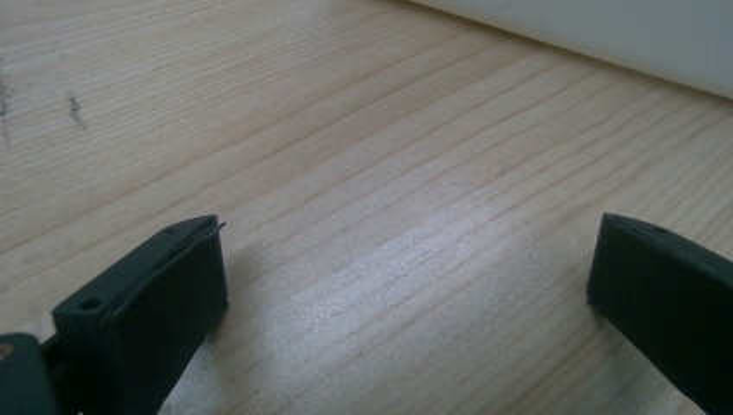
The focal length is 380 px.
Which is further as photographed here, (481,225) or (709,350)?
(481,225)

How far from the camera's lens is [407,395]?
89 millimetres

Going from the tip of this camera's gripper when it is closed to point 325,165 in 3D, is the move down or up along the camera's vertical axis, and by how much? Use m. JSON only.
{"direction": "up", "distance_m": 0.020}

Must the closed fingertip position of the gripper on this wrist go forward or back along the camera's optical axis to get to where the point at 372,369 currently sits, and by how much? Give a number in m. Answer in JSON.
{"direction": "back", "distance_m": 0.022}

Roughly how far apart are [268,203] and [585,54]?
124mm

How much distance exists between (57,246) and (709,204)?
0.618ft

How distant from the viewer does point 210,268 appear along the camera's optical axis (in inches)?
3.04

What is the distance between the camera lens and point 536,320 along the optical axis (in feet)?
0.32

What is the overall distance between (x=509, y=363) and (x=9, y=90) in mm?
180

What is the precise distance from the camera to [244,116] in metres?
0.12

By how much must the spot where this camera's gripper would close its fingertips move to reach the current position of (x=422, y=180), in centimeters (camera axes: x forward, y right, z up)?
(0.0, 0.7, 1.5)

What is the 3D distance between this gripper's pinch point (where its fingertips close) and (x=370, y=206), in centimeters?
1.2

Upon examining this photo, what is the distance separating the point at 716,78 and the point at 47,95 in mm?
232

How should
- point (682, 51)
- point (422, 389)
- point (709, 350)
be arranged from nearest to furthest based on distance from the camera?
point (709, 350) → point (422, 389) → point (682, 51)

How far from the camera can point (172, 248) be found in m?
0.07

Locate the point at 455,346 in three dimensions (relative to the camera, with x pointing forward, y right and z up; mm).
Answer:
(93, 22, -35)

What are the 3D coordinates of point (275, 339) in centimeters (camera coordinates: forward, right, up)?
(9.4, -2.3, -3.3)

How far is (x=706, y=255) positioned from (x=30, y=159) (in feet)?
0.57

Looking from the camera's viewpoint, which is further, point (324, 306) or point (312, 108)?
point (312, 108)

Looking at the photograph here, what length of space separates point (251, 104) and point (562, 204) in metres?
0.10

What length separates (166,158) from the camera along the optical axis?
0.12 metres

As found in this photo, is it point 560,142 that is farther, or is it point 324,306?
point 560,142

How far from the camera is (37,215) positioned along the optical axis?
0.11 metres

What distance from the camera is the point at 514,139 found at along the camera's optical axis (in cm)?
12.0

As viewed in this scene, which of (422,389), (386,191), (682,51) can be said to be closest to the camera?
(422,389)

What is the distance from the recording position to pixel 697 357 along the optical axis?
64 millimetres

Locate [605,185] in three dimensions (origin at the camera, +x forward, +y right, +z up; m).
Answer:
(0.113, 0.072, 0.007)
